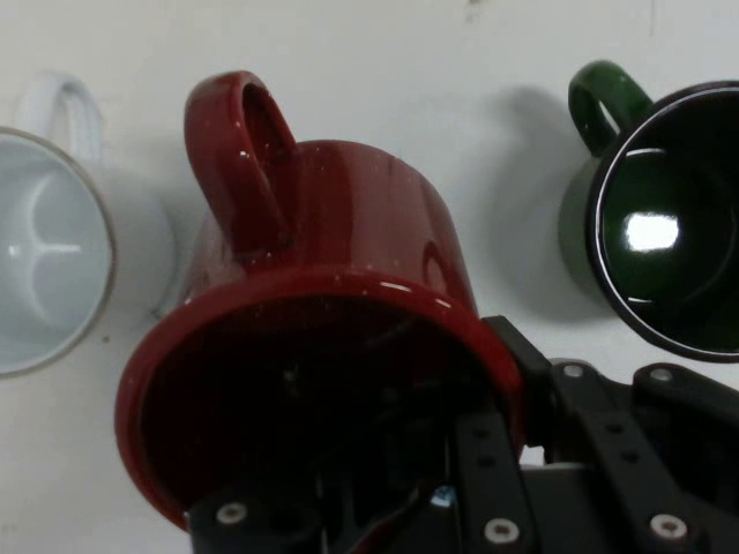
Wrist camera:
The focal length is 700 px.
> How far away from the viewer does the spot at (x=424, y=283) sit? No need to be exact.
The spot at (x=424, y=283) is at a depth of 14 centimetres.
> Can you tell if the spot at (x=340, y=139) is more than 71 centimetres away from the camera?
nope
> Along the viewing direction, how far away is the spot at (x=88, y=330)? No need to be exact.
In camera coordinates, the spot at (x=88, y=330) has a depth of 26 centimetres.
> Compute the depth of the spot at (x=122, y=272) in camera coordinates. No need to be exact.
From where the picture was taken, the spot at (x=122, y=272) is about 25 centimetres away.
